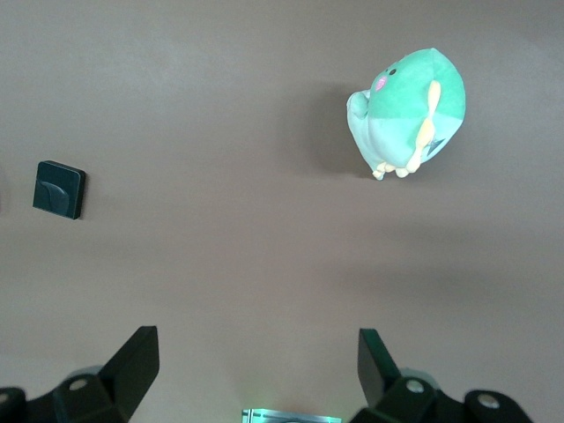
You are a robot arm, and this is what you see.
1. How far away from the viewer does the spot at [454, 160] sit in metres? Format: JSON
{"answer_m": 0.537}
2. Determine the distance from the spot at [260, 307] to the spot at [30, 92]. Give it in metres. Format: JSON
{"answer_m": 0.517}
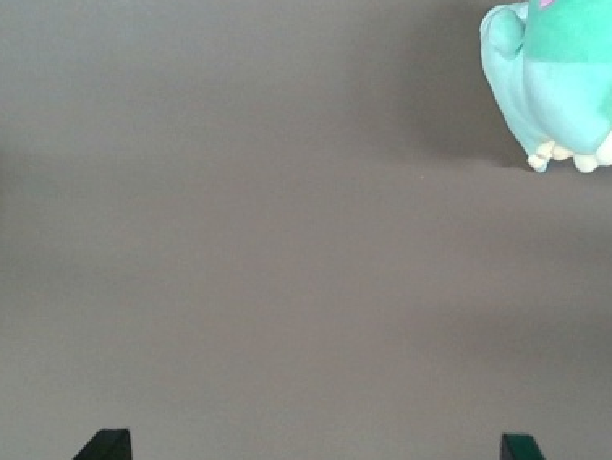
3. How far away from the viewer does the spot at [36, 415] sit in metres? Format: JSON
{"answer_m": 0.632}
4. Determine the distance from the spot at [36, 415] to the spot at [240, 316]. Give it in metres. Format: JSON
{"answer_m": 0.230}
